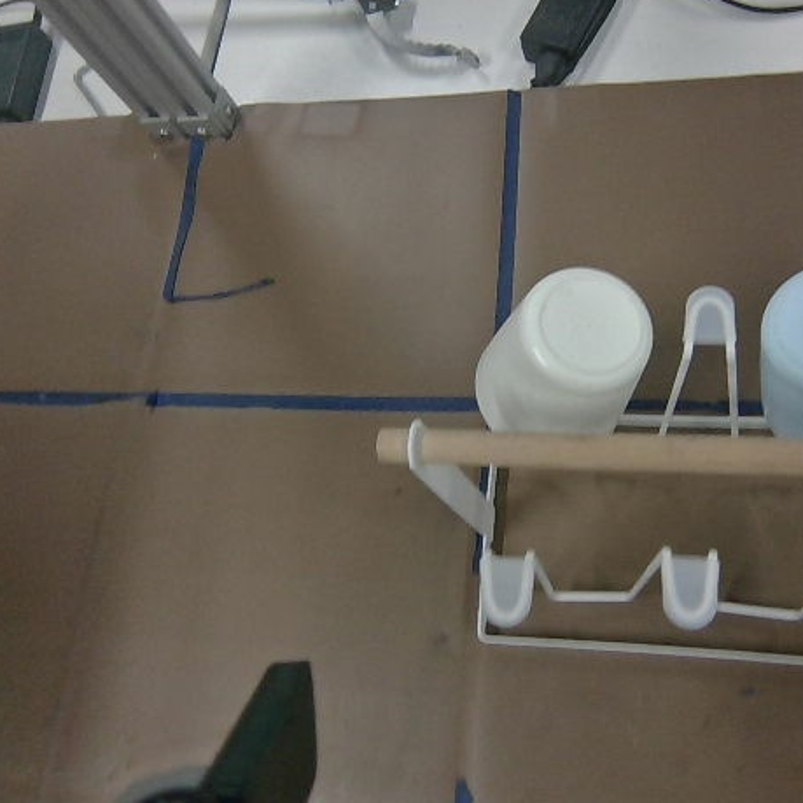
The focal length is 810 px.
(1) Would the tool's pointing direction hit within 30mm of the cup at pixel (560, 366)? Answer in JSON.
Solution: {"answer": false}
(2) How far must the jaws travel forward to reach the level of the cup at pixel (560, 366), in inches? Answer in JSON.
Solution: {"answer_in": 6.6}
